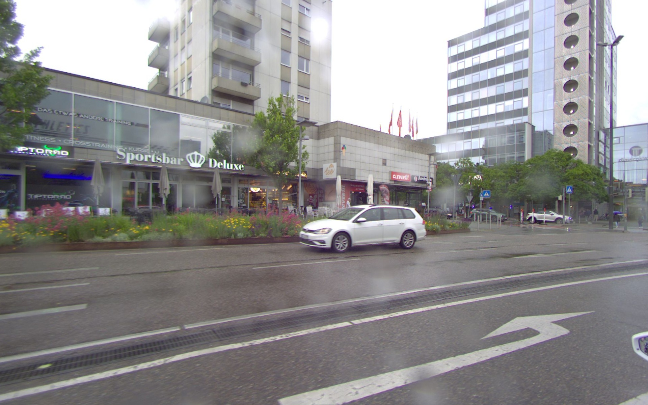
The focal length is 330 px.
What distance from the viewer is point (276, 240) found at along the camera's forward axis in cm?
1184

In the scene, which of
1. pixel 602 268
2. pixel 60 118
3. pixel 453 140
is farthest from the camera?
pixel 453 140

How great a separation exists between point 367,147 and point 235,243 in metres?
20.8

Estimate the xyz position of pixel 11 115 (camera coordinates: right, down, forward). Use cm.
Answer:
(-1318, -358, 1392)

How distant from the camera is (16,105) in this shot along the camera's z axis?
14.1 meters

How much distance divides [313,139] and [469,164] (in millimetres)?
43510

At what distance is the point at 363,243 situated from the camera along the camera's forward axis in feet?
36.2

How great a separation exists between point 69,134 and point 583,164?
59026 mm

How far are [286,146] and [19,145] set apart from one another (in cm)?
1370

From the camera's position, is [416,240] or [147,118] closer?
[416,240]

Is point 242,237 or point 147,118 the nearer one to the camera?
point 242,237

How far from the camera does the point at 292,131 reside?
23.0 m

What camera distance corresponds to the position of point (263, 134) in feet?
70.5

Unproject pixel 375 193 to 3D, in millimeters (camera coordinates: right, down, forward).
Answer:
(4803, -1055, 32426)

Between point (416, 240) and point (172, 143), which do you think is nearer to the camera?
point (416, 240)

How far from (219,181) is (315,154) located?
10.7 metres

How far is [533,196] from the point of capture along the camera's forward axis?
4954 centimetres

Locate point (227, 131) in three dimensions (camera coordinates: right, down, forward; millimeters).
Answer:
(-7918, -5615, 26599)

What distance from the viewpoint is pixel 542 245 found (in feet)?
38.6

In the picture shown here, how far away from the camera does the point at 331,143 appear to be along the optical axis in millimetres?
27508

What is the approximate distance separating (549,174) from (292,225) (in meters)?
49.5

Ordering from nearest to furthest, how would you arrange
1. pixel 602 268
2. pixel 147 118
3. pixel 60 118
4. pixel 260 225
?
1. pixel 602 268
2. pixel 260 225
3. pixel 60 118
4. pixel 147 118

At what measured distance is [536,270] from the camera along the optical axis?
751 cm
